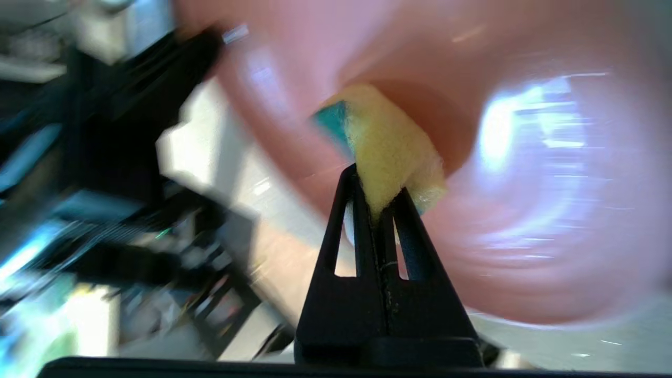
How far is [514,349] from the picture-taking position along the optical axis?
0.300 meters

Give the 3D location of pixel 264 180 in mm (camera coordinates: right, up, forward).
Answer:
(-111, 14, 519)

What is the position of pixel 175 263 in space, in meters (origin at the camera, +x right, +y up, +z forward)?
(-0.274, -0.125, 0.574)

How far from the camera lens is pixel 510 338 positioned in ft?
0.990

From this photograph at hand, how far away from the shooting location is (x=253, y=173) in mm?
535

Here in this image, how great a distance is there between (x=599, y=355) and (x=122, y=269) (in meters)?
0.577

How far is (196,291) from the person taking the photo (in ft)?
2.015

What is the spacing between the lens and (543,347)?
11.24 inches

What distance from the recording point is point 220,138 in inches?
23.23

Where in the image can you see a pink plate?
(525, 220)

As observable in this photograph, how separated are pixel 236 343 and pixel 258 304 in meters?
0.071

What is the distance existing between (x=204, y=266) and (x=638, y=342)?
0.599m

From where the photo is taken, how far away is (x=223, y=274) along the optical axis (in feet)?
2.046

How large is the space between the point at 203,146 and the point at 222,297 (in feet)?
0.916

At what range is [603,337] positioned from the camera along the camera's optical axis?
0.259 m
